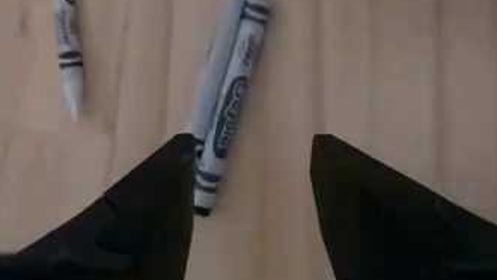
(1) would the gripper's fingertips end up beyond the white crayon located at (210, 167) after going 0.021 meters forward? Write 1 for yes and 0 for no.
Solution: 0
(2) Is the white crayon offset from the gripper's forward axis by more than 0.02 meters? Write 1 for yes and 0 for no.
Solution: 1
